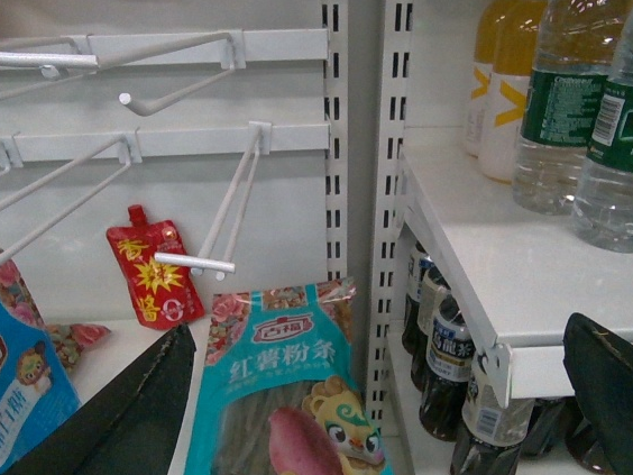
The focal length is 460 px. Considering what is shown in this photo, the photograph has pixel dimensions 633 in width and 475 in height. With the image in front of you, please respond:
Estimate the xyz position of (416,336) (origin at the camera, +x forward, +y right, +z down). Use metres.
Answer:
(0.568, 0.128, 0.126)

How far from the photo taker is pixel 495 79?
1.356 ft

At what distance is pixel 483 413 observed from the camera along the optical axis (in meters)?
0.39

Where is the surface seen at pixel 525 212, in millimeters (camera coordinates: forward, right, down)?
(384, 181, -21)

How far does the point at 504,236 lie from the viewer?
1.147 feet

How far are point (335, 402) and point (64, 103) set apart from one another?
0.42m

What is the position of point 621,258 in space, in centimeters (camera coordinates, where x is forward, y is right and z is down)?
(31.5, 22.0, 1.5)

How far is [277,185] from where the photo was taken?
1.865ft

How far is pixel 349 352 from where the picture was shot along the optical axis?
0.54m

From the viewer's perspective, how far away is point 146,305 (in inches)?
23.96

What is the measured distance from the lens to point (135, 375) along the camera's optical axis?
0.08m

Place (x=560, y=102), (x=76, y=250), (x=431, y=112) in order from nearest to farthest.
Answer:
1. (x=560, y=102)
2. (x=431, y=112)
3. (x=76, y=250)

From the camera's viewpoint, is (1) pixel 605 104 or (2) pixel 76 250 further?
(2) pixel 76 250

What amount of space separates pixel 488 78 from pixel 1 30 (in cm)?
48.3

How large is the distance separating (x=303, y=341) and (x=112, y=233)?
276mm

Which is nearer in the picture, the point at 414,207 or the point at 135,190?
the point at 414,207

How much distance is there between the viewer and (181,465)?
0.43 metres

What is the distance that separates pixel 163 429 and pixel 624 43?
335 millimetres

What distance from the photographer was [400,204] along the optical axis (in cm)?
54.8

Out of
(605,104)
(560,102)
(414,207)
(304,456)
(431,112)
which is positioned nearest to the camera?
(605,104)

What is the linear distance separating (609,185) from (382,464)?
298 millimetres

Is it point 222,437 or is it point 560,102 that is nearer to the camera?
point 560,102

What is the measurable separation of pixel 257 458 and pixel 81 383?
265mm
